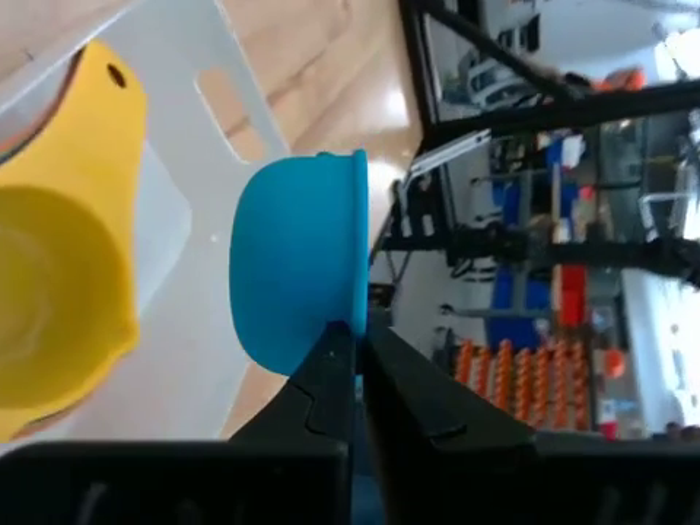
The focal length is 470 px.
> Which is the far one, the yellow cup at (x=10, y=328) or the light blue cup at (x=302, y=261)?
yellow cup
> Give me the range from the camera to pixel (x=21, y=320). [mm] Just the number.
169
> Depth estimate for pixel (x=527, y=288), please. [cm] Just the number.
413.8
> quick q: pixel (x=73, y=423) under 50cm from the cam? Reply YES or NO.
YES.
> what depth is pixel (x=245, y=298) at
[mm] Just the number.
112
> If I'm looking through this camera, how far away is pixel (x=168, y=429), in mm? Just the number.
266
